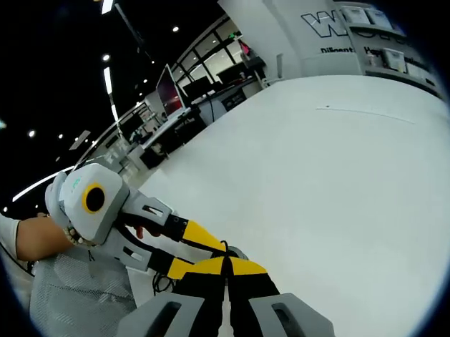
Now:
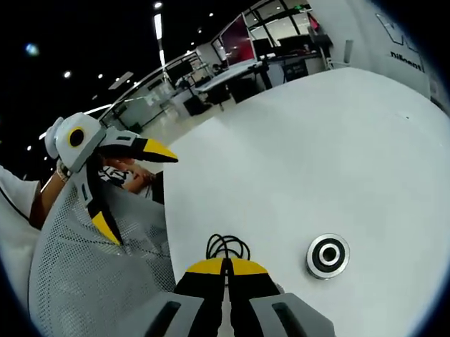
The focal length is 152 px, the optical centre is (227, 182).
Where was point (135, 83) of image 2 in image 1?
[93, 142]
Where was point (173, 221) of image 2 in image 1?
hidden
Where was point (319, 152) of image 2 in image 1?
[229, 179]
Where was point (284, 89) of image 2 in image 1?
[213, 128]
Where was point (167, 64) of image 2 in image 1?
[120, 118]
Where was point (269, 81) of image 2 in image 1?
[203, 122]
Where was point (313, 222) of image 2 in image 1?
[221, 239]
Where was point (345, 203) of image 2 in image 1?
[249, 215]
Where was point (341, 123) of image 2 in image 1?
[254, 144]
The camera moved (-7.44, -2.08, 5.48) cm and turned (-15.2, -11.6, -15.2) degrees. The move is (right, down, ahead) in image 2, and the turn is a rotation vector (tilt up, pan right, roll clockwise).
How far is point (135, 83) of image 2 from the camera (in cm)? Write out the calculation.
Match in image 1: (93, 142)
Lens distortion: too large to triangulate
Estimated depth ≈ 361.3 cm
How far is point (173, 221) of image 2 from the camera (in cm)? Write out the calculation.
Match in image 1: hidden, so can't triangulate
Estimated depth ≈ 23.0 cm
